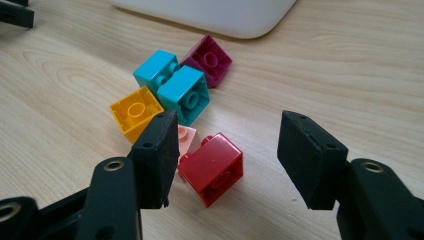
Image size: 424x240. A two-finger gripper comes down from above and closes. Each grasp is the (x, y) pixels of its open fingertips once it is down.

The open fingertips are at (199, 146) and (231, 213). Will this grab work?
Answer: Yes

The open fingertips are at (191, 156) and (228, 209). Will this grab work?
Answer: Yes

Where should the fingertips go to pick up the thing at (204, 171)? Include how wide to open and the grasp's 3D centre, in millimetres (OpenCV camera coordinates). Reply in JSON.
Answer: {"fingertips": [[188, 150], [242, 206]], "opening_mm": 50, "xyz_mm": [1, 35, 135]}

